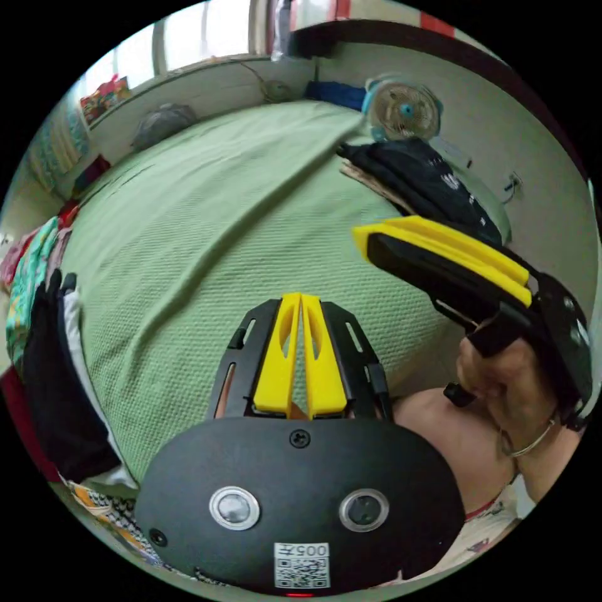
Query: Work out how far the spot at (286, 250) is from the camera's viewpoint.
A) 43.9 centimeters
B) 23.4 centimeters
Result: B)
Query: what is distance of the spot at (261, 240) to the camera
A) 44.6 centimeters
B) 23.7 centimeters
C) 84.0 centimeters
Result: B)
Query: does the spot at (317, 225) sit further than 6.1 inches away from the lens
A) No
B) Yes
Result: B)
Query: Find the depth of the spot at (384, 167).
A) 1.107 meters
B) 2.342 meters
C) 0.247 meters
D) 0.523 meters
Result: C)
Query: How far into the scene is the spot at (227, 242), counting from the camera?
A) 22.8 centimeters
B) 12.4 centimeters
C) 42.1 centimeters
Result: A)
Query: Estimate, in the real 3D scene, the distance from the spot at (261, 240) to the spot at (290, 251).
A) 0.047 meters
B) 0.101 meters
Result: A)
